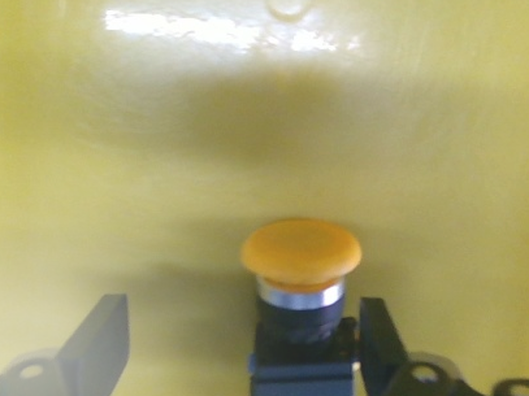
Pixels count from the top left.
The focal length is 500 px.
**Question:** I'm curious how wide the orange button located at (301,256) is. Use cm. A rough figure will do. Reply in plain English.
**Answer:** I'd put it at 4 cm.

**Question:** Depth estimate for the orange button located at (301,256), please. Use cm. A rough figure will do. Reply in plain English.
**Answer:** Roughly 16 cm from the viewpoint.

